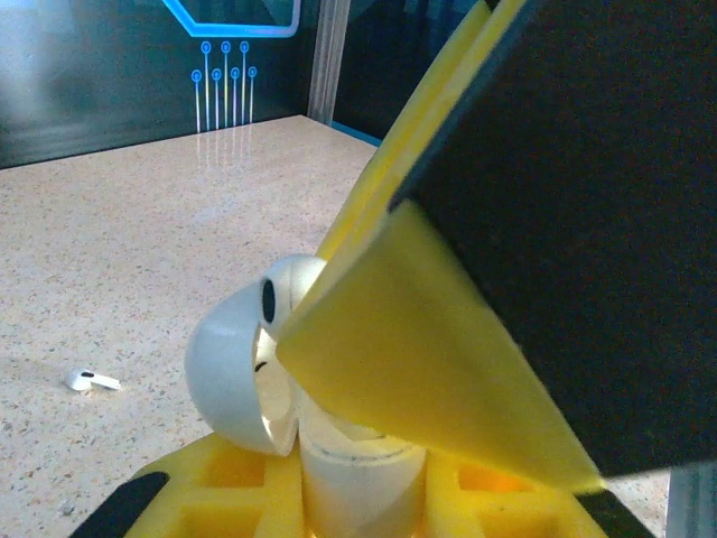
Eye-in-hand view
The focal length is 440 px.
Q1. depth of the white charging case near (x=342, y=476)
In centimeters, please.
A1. 6.0

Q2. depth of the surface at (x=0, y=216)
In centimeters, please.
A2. 42.6

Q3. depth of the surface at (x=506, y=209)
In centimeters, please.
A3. 3.4

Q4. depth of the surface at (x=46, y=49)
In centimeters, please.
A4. 48.7

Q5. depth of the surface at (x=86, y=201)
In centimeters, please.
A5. 47.6

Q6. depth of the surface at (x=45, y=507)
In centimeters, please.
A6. 23.0

